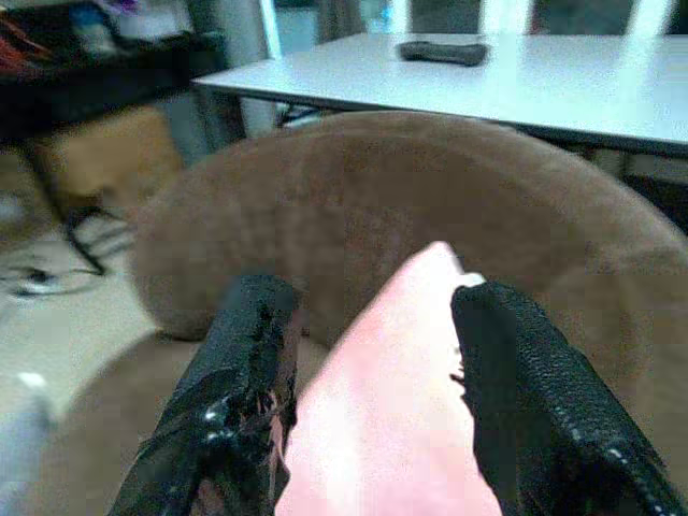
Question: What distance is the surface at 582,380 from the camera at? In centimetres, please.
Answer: about 6.3 centimetres

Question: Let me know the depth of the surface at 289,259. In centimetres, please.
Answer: about 68.7 centimetres

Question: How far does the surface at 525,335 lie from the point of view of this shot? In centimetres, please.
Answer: about 7.1 centimetres

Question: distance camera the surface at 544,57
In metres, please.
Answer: about 0.877 metres

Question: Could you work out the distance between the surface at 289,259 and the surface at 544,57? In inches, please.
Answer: about 26.0 inches

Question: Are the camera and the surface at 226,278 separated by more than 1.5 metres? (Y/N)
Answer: N

